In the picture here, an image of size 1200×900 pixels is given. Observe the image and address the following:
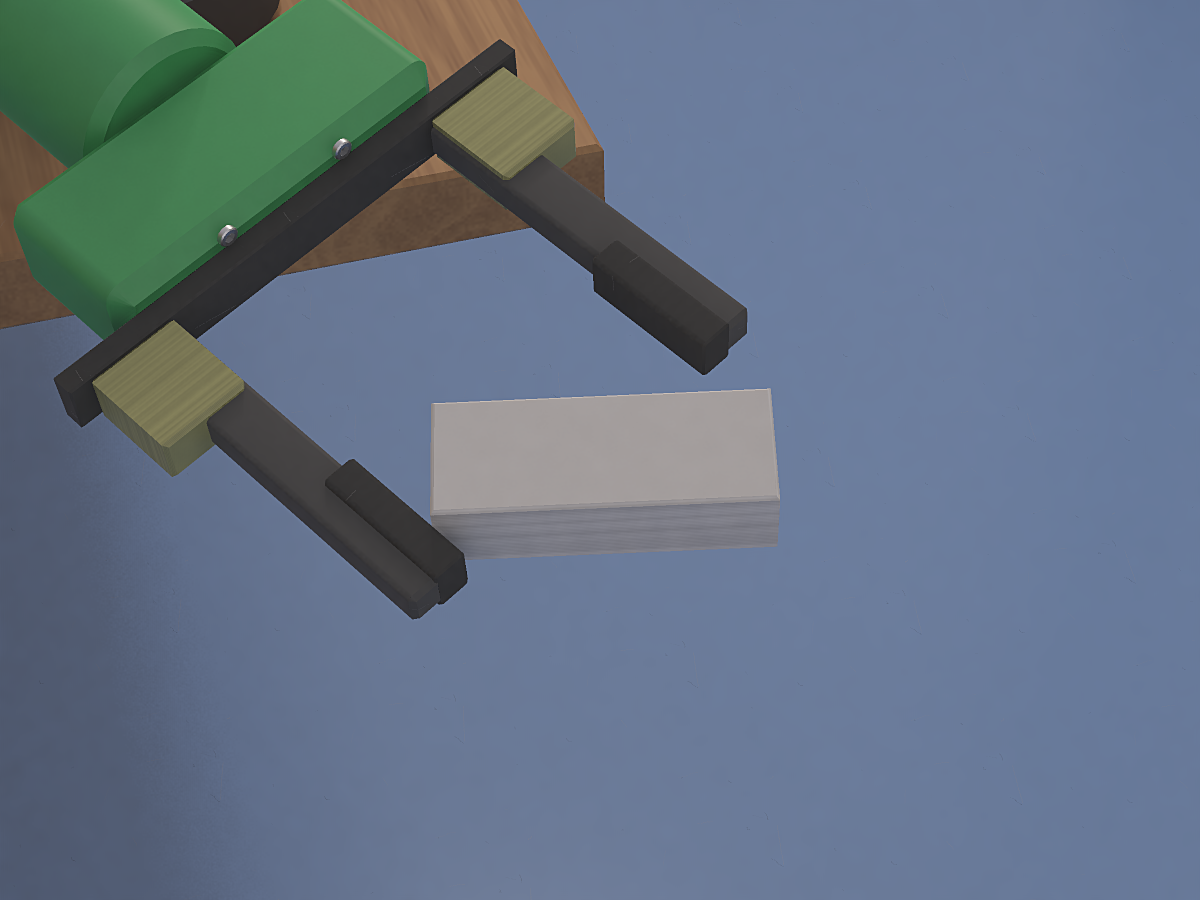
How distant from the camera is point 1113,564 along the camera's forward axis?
1741mm

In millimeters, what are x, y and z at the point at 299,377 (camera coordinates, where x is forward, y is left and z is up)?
(1925, 243, 59)

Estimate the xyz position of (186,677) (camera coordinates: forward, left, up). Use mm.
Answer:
(1668, 290, -159)

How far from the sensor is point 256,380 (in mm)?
1923

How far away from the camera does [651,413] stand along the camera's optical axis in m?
0.497

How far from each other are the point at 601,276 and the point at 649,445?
51 mm

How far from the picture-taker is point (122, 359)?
513 mm

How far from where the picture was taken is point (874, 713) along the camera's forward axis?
5.351ft

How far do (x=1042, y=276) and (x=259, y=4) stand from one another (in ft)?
4.064

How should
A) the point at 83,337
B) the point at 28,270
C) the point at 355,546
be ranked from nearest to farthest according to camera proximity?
the point at 355,546 → the point at 28,270 → the point at 83,337

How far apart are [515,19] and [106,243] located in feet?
1.314

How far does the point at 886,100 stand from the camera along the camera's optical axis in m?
2.229

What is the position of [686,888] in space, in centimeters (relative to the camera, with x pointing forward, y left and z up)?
(151.7, -5.5, -27.9)

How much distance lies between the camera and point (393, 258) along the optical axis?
6.722 feet

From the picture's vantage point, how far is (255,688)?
1.659m

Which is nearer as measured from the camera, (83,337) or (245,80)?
(245,80)

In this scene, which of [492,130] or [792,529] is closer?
[492,130]

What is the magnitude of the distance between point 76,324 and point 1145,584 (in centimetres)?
89.4

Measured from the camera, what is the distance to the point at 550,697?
1.648 metres

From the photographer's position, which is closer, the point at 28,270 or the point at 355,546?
the point at 355,546

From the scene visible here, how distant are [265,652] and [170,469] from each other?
1194 mm

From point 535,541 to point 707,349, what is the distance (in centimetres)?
5.7

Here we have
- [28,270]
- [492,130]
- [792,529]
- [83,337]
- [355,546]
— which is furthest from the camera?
[83,337]
